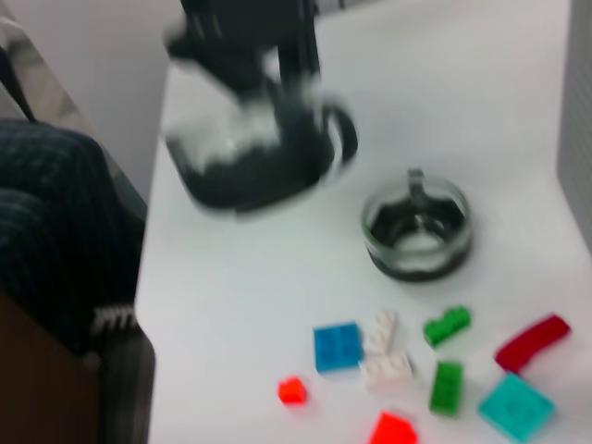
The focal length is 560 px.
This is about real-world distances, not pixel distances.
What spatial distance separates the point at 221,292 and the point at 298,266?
0.07 m

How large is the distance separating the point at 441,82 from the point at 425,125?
0.202 ft

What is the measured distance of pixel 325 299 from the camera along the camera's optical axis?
1.379ft

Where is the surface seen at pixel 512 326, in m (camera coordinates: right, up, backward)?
(0.138, -0.067, -0.368)

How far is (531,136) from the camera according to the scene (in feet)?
1.54

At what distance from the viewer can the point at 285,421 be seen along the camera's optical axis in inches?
14.49

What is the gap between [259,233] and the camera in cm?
48.2

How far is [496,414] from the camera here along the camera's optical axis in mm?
326

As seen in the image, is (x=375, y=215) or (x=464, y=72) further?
(x=464, y=72)

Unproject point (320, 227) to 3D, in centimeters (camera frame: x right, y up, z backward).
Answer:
(1.6, -0.2, -46.8)

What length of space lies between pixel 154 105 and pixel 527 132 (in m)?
0.53

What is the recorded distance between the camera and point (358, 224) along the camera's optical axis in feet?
1.51

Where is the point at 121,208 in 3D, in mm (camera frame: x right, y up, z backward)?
(-421, 37, -1316)

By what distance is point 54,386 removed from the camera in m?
1.07

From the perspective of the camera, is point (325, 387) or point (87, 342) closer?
point (325, 387)

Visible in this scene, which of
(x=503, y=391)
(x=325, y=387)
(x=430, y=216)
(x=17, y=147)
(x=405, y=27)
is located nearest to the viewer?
(x=503, y=391)

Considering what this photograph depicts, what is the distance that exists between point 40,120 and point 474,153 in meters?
2.03

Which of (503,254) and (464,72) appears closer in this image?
(503,254)

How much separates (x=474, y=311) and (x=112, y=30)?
1.889ft

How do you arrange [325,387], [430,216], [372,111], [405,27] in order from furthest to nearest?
[405,27]
[372,111]
[430,216]
[325,387]

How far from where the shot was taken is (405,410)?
35.2 cm

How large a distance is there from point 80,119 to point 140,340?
1.10 meters

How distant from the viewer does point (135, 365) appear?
124.5cm
